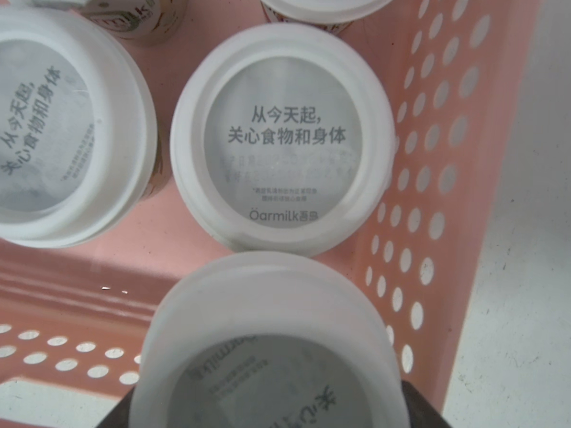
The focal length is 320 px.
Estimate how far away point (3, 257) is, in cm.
18.0
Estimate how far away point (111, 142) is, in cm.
9.6
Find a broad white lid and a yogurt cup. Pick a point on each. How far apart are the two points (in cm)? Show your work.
Broad white lid: at (337, 79), depth ≈ 10.1 cm
Yogurt cup: at (37, 143), depth ≈ 10.3 cm
Gap in the image plane ≈ 9.7 cm
Depth gap = 10.3 − 10.1 = 0.2 cm
Total distance = √(gap in the image plane² + depth gap²) = √(9.7² + 0.2²) = 9.7 cm
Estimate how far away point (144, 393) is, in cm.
6.8
